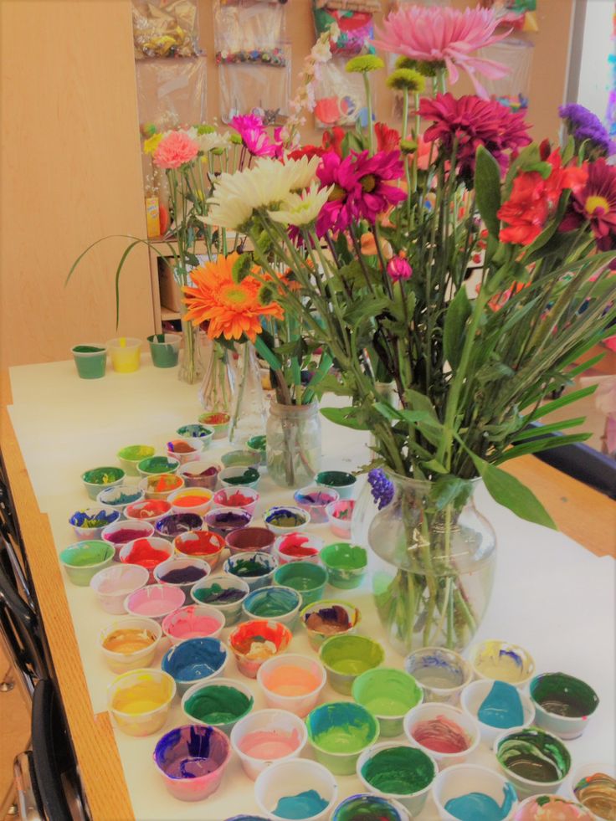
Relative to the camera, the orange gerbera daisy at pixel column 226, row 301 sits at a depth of 133.0 cm.
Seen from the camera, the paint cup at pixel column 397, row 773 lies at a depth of 97.6 cm.
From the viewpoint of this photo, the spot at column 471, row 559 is 108.8 cm away.
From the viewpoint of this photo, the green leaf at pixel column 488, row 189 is 91.0 cm away.
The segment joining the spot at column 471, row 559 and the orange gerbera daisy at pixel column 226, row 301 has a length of 45.2 cm.
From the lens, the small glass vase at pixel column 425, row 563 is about 108.0 cm away.
